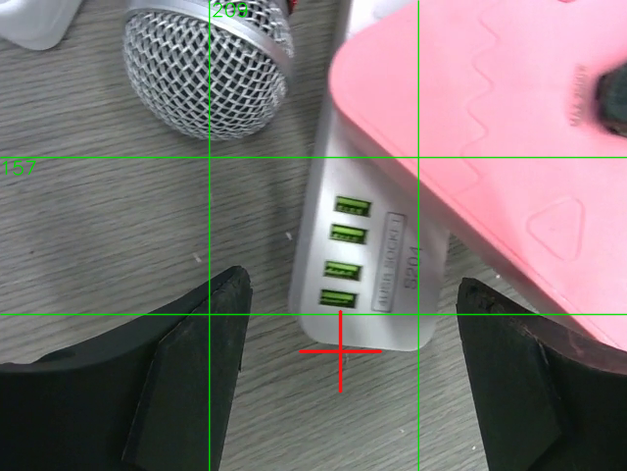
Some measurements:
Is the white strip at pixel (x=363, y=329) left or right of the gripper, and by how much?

0.3 cm right

